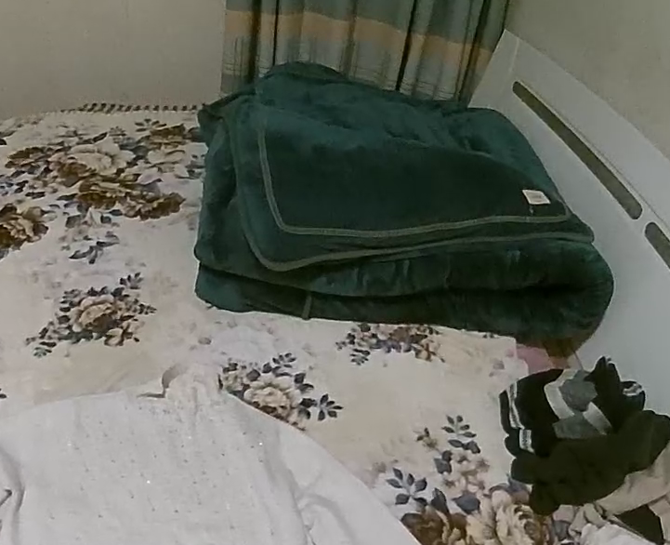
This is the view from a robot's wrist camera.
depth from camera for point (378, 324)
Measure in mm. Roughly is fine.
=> approx. 1140 millimetres
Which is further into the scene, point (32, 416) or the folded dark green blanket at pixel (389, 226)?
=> the folded dark green blanket at pixel (389, 226)
